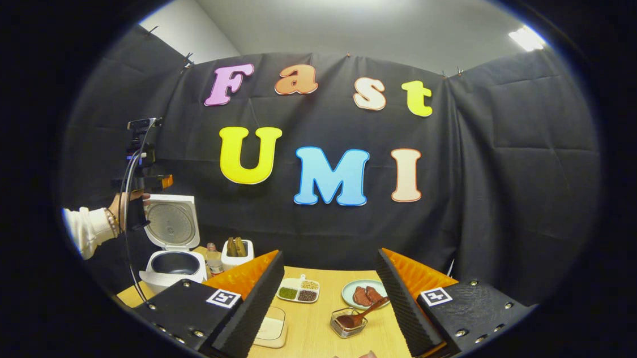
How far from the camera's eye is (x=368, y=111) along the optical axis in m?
0.806

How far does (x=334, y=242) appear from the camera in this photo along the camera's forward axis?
31.51 inches

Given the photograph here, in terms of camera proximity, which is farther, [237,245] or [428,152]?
[428,152]

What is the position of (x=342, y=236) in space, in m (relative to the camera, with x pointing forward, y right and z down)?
(0.800, 0.110, 0.301)

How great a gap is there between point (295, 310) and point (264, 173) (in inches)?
26.02

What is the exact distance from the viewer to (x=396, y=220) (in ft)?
2.588

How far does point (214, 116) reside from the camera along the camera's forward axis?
767 millimetres

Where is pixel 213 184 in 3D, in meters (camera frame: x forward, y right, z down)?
(0.785, -0.514, 0.032)

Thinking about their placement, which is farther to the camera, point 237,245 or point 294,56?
point 294,56

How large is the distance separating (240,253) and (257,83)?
0.919 metres

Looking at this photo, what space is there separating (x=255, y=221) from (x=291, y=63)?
0.966 meters

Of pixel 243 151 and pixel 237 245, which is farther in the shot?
pixel 243 151

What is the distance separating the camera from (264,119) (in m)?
0.798

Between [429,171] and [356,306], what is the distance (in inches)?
30.32

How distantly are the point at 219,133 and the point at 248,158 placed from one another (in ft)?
0.708

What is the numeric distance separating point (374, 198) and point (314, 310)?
0.601m

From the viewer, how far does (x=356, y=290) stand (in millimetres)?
597

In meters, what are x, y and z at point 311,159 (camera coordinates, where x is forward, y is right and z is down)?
(0.799, -0.033, -0.096)

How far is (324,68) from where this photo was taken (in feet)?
2.673

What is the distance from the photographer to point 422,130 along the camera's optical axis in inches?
31.45

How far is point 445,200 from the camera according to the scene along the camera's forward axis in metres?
0.775
